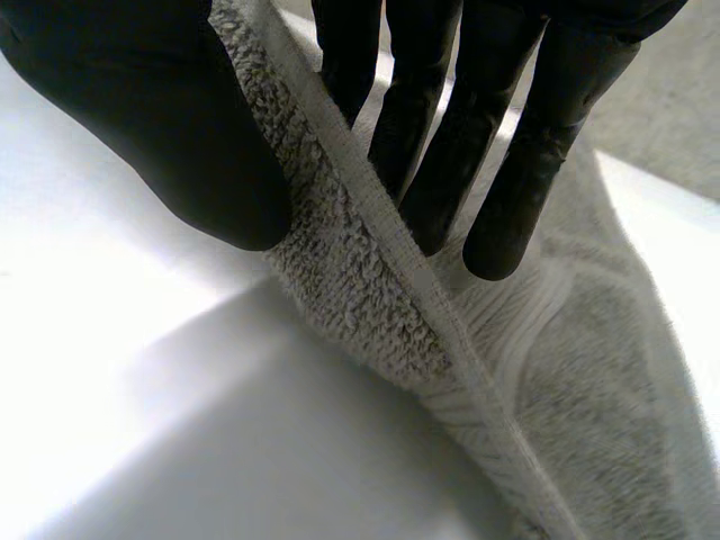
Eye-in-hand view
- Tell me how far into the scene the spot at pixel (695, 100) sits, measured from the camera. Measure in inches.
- 19.7 in.
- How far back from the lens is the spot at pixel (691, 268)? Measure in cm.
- 30.2 cm.
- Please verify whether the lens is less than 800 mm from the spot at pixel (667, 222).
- Yes.
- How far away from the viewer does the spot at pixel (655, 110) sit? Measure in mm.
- 523 mm.
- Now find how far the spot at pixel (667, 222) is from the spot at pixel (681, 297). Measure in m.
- 0.162 m.
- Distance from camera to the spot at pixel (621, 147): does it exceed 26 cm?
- Yes.
